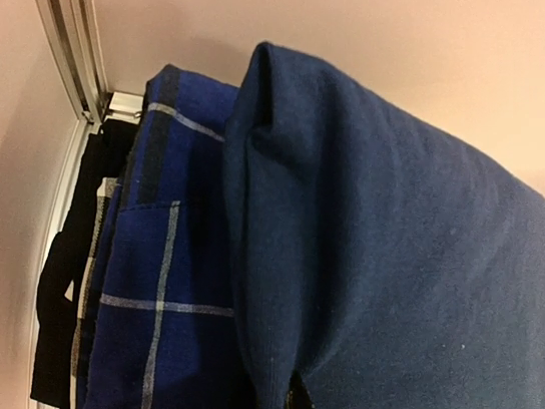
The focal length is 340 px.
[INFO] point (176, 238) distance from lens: 0.102 m
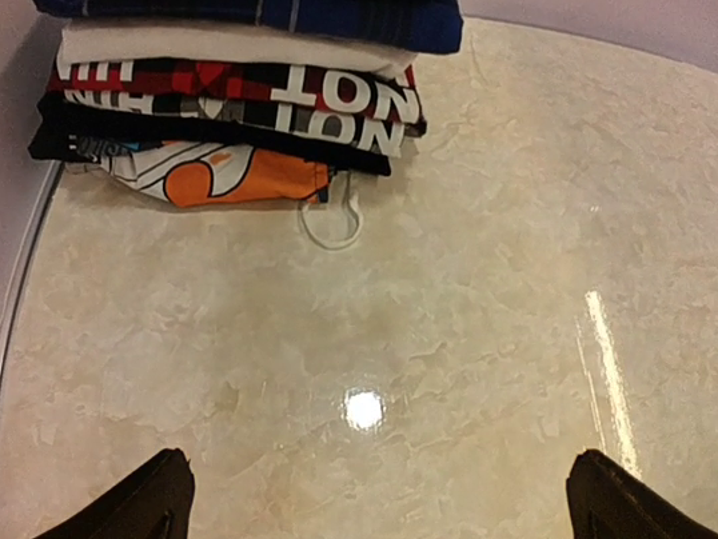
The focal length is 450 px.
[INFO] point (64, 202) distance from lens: 0.340 m
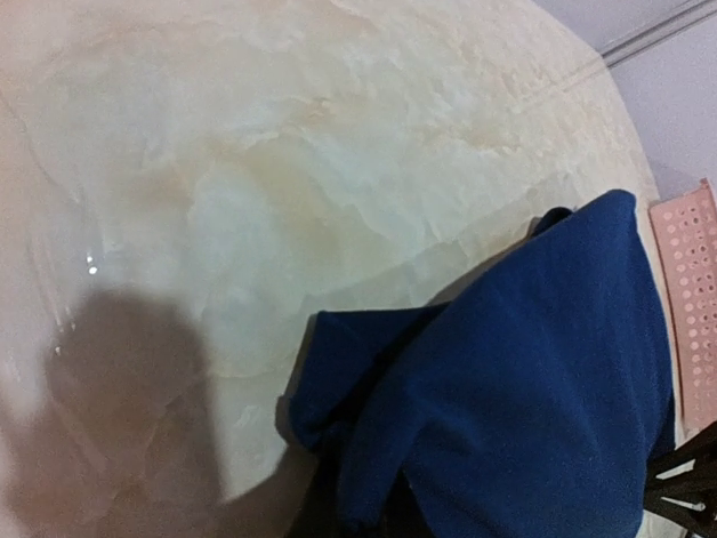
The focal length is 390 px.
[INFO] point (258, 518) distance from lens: 0.084 m
